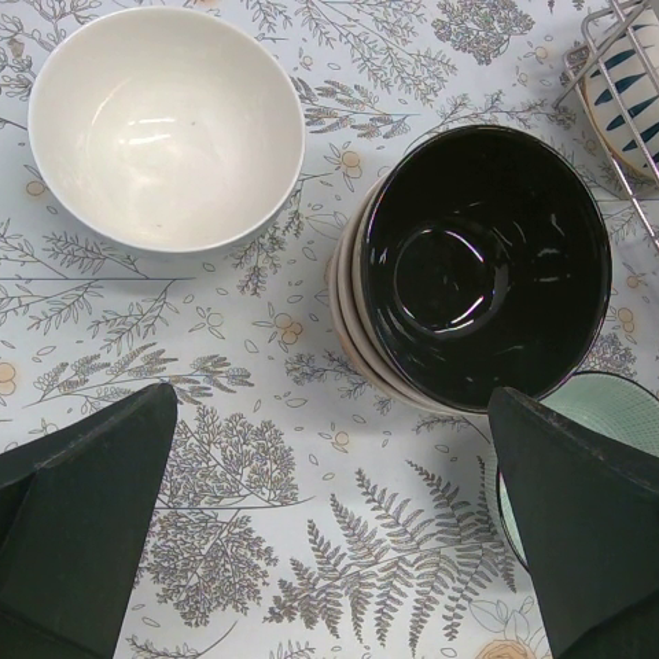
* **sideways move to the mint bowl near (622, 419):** right 15.5cm
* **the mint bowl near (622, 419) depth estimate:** 28.7cm
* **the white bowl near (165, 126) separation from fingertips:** 20.0cm
